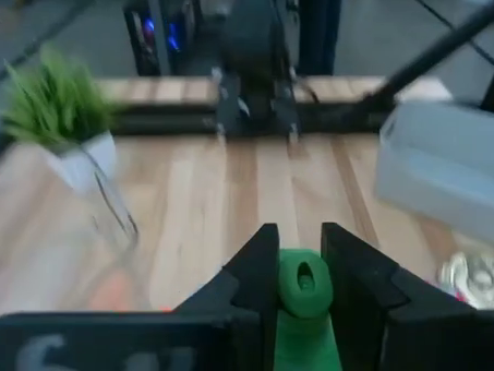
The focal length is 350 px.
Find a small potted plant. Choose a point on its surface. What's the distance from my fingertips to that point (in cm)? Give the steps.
Where the fingertips would meet: pixel (302, 239), depth ≈ 11.0 cm
Small potted plant: pixel (57, 118), depth ≈ 36.7 cm
Forward = object depth − fingertip depth = 36.7 − 11.0 = 25.7 cm
Right of the fingertips ≈ -23.2 cm
Down from the fingertips ≈ -8.1 cm
Total distance = √(forward² + right² + down²) = √(25.7² + (-23.2)² + (-8.1)²) = 35.6 cm
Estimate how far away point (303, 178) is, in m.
0.466
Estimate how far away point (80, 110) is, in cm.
37.5
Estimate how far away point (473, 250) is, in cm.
38.2
